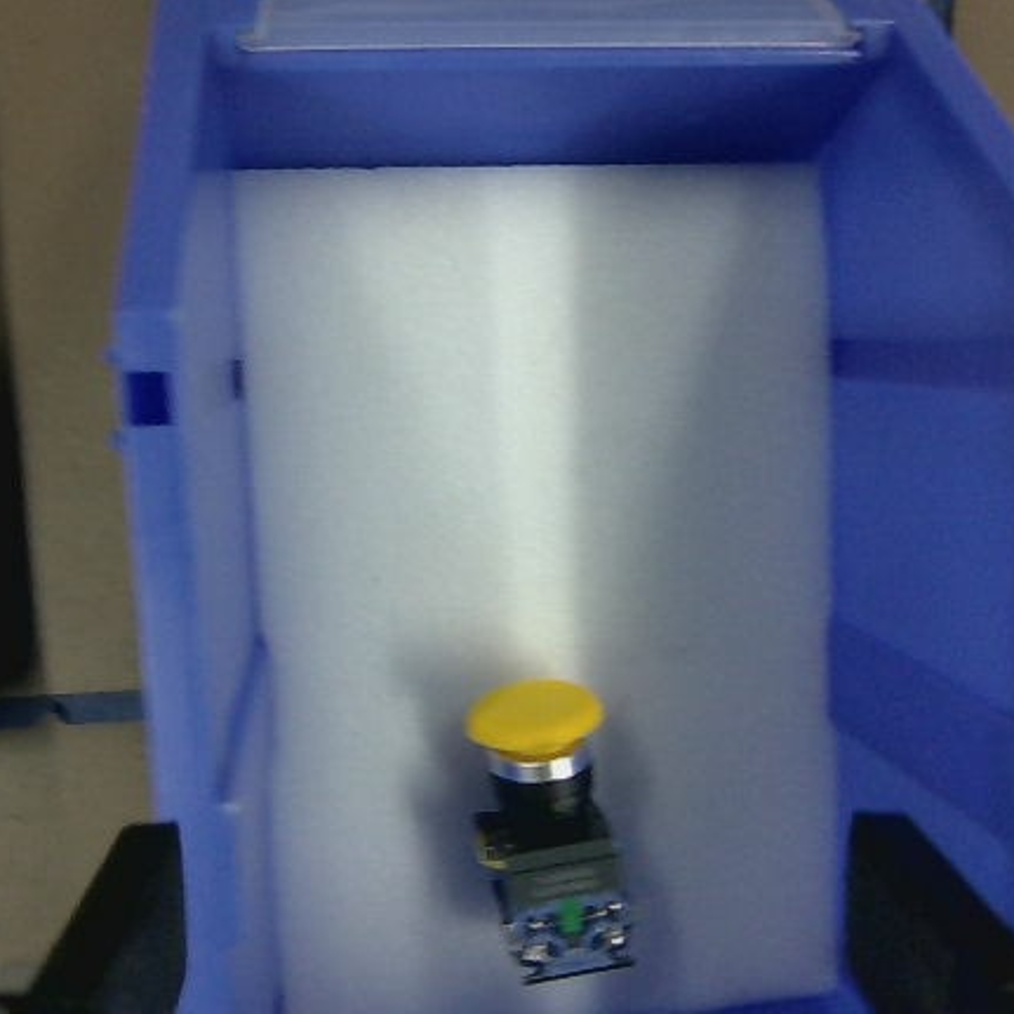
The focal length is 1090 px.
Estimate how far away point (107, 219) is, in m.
0.337
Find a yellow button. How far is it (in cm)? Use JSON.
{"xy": [530, 721], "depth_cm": 30.5}
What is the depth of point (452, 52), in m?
0.274
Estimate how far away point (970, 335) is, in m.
0.263
